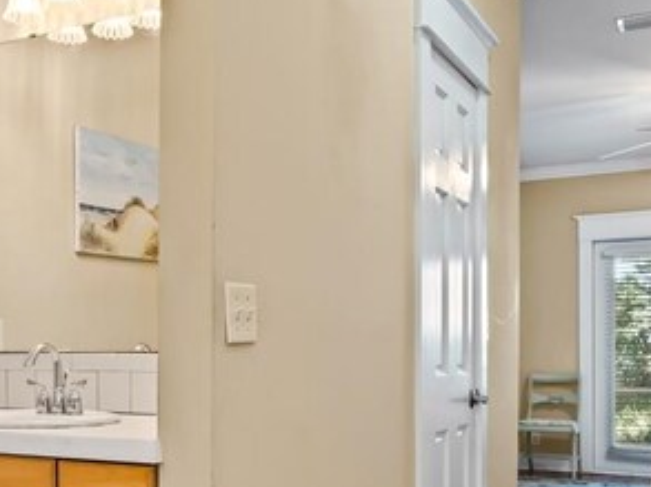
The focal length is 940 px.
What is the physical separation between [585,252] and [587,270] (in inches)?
5.9

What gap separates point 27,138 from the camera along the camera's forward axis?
8.76 ft

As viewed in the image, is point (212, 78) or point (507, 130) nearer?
point (212, 78)

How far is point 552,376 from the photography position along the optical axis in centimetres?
821

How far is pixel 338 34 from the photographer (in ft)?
7.69

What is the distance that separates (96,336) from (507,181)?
80.9 inches

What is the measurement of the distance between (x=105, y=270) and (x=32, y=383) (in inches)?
14.6

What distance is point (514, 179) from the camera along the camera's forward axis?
162 inches

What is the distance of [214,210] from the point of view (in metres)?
1.72

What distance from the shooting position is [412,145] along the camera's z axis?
2.86m

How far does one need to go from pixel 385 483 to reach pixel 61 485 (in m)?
1.03

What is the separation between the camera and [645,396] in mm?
8027

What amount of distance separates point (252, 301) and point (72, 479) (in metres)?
0.50

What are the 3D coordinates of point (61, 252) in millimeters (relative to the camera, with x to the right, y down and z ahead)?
(-747, 22, 2604)

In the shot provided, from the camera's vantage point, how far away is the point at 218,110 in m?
1.75

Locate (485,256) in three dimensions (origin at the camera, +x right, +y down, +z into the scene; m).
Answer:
(0.57, 0.06, 3.57)

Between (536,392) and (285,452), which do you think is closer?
(285,452)

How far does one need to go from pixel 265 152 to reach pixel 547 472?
267 inches

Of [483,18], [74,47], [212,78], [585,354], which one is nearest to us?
[212,78]

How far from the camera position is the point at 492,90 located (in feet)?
12.4

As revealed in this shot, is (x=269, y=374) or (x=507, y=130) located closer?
(x=269, y=374)

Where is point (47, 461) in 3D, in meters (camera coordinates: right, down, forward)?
(-0.55, 0.43, 1.79)

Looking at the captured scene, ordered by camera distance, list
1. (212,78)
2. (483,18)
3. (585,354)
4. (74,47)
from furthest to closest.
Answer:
(585,354) > (483,18) > (74,47) > (212,78)
